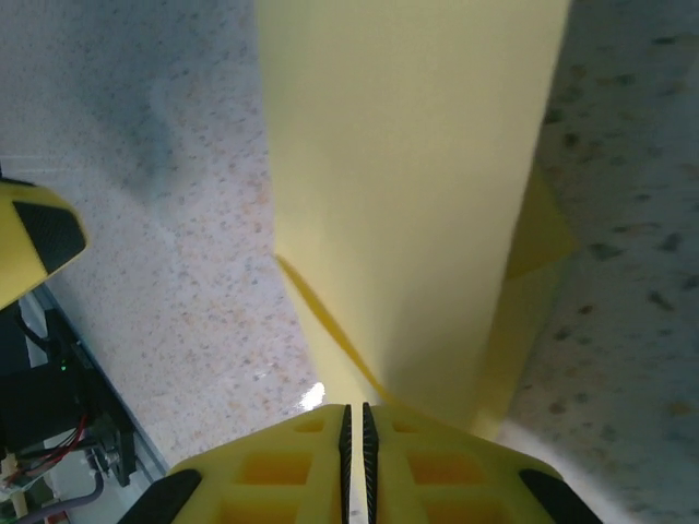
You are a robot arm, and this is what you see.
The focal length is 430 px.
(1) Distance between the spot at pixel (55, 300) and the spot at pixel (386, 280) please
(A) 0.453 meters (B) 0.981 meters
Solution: A
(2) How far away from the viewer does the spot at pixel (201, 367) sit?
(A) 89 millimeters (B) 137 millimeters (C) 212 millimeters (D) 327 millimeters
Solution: C
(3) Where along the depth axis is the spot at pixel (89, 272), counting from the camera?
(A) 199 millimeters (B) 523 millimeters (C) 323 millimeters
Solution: C
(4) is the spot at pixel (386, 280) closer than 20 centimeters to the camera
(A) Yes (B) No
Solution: A
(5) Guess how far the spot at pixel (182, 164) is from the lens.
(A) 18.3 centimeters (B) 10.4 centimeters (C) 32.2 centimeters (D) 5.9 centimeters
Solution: A
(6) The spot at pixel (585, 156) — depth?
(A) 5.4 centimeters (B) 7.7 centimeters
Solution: B
